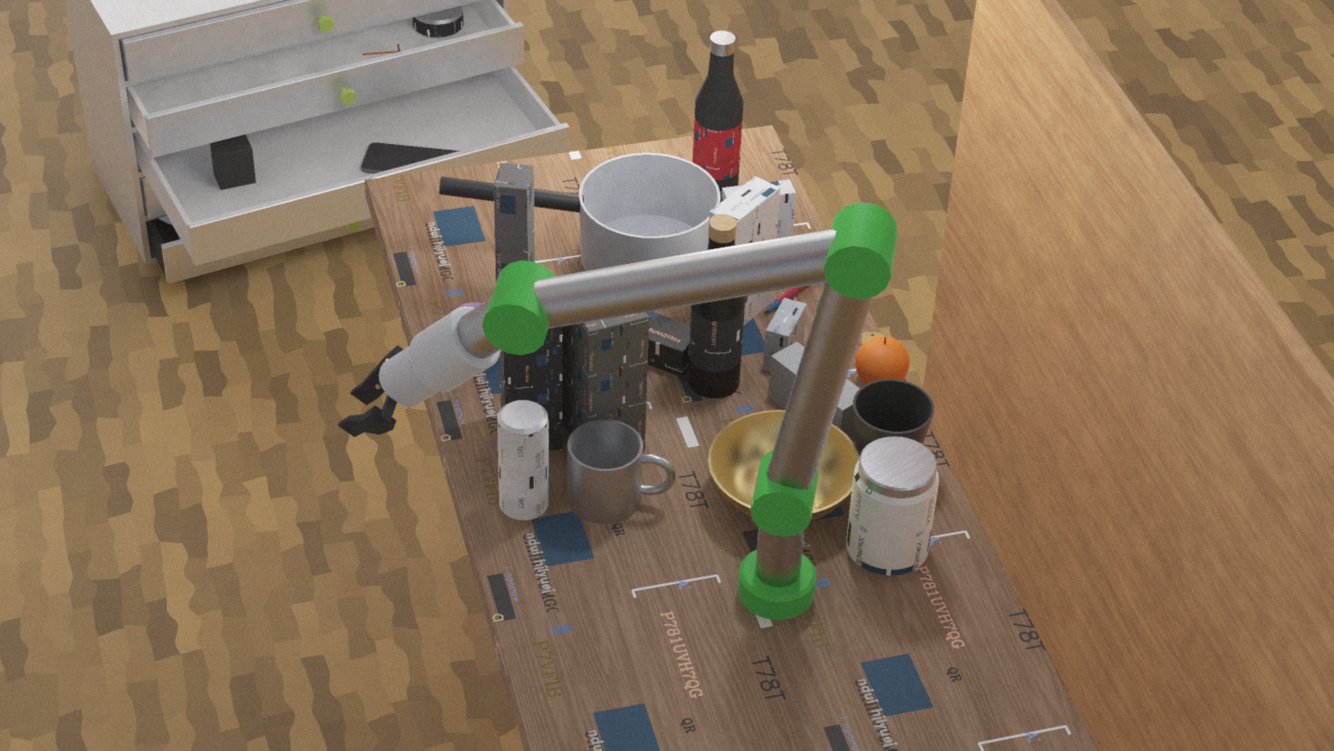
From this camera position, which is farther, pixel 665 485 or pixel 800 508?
pixel 665 485

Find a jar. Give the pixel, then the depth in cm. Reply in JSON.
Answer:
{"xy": [892, 506], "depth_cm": 236.8}

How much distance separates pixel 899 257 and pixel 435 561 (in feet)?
3.38

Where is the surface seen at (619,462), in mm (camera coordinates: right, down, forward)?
(-52, 96, 2529)

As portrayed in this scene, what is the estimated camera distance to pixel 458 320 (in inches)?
86.81

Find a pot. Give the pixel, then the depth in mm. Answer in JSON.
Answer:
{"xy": [627, 208], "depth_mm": 2883}

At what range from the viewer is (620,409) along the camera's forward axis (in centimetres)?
251.8

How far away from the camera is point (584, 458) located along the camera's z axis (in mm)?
2520

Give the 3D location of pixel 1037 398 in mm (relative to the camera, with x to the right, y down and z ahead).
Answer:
(486, 31, 3033)

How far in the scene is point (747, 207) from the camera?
2.63 metres

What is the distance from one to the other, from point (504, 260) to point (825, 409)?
1.994ft

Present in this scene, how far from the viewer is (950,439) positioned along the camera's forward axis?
11.121 feet

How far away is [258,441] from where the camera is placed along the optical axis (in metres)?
3.51

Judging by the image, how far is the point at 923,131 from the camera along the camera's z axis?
417.5cm

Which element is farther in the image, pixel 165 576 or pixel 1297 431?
pixel 165 576

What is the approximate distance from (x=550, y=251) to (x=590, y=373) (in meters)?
0.41

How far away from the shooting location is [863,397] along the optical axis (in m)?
2.54

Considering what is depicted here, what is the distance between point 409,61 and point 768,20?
0.97 m

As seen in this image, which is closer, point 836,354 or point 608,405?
point 836,354
